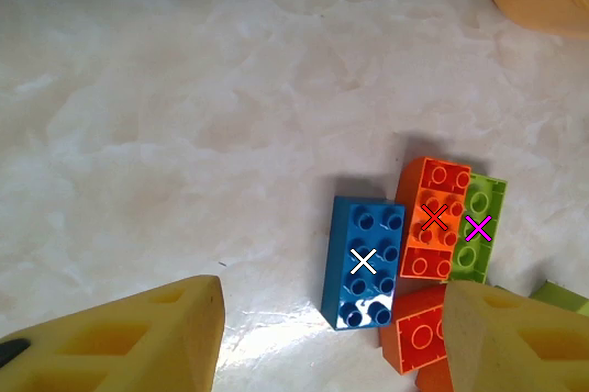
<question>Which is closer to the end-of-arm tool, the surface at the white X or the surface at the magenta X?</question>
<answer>the surface at the white X</answer>
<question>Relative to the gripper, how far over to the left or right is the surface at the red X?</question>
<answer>right by 0.053 m</answer>
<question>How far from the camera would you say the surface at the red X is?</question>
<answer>0.228 m</answer>
